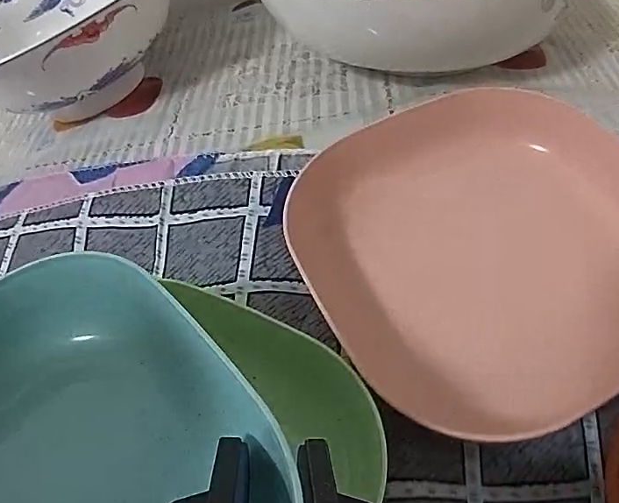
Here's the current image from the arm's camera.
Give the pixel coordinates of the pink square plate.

(498, 265)

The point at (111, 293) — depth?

about 15.8 centimetres

